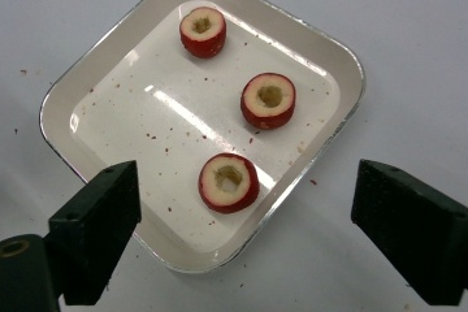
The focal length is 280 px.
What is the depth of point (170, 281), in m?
0.149
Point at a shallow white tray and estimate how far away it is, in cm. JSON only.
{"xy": [141, 104], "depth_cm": 18.0}
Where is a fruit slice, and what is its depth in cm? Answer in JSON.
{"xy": [228, 180], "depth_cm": 14.7}
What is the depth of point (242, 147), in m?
0.162
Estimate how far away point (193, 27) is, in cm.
17.2
